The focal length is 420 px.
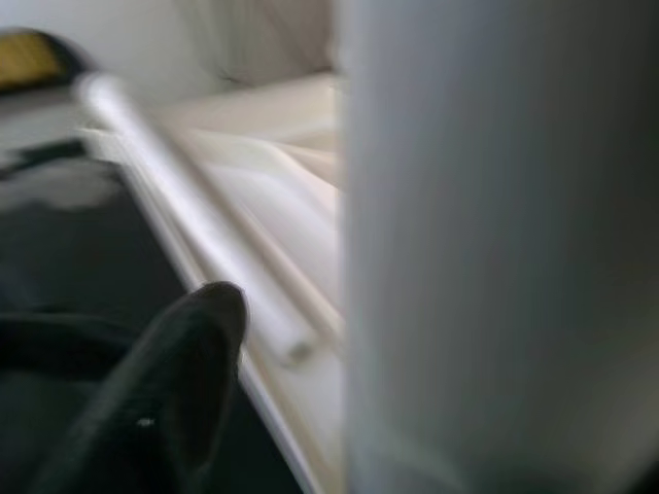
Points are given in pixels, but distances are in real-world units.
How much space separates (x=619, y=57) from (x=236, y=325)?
96 mm

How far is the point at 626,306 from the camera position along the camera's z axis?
76 millimetres

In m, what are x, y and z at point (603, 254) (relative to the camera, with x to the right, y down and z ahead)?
(0.047, 0.002, 0.072)

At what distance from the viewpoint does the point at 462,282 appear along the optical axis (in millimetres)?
83

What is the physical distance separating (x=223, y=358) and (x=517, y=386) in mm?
61

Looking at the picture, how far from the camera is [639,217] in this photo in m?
0.069

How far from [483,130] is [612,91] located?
0.128 ft

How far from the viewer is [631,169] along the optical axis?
0.092 m

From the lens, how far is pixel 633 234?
0.070 meters

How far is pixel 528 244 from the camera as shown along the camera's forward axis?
0.244ft

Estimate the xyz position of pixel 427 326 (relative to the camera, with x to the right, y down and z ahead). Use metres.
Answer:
(0.022, 0.018, 0.093)

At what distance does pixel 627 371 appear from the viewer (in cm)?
8.2

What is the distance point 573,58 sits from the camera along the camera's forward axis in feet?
0.213

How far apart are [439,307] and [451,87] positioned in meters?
0.044

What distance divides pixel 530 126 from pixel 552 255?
24 mm

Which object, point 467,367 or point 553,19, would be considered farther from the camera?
point 467,367

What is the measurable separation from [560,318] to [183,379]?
0.224ft

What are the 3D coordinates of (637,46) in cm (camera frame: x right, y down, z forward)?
(6.2, -4.0, 8.4)

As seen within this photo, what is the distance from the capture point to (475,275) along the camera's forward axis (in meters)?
0.081
